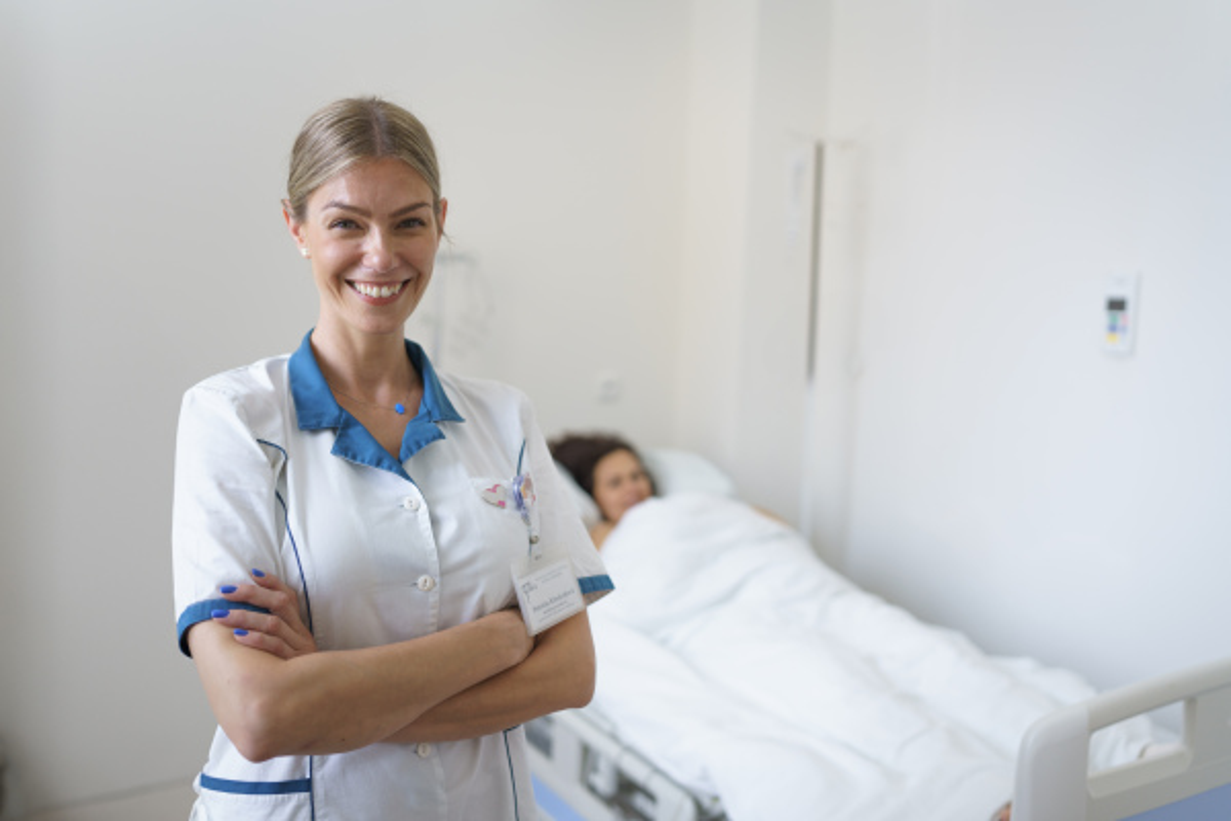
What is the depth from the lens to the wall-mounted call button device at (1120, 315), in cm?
249.0
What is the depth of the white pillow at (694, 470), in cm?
329.7
